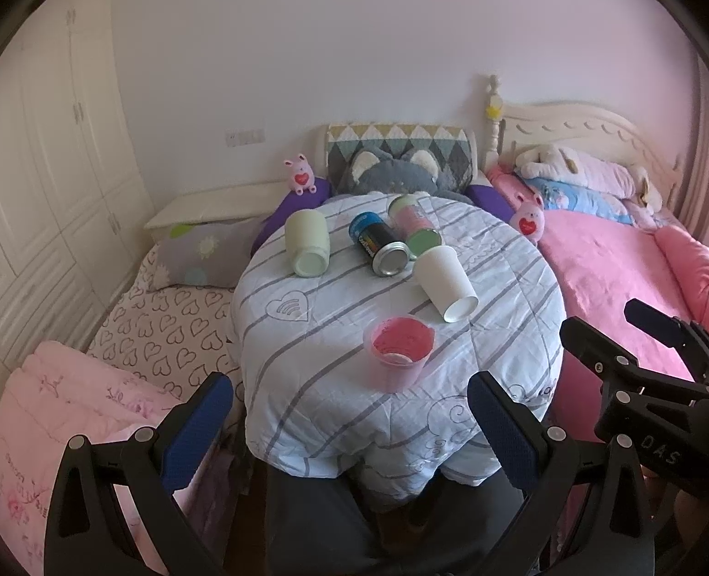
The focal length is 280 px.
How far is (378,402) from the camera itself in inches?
11.32

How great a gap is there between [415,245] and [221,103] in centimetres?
147.9

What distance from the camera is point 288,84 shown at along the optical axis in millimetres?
1130

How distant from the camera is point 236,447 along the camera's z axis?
659mm

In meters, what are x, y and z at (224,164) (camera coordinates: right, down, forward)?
(-0.773, -0.747, 1.453)

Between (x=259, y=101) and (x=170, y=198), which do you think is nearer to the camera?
(x=259, y=101)

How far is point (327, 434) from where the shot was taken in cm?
32.1

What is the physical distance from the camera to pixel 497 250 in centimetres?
48.0

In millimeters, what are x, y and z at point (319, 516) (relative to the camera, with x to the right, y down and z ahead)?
(-52, 349, 324)

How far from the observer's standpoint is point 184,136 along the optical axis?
132.8 centimetres

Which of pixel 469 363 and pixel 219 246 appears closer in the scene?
pixel 469 363

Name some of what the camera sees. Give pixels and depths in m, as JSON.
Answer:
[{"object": "quilted table", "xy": [309, 339], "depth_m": 0.352}]

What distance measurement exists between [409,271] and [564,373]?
546 mm

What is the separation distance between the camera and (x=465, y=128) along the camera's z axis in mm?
1159

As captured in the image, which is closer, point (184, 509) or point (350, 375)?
point (350, 375)

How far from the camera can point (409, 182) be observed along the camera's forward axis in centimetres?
105.7

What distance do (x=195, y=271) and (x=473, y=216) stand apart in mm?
1096

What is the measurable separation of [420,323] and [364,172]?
3.172 feet
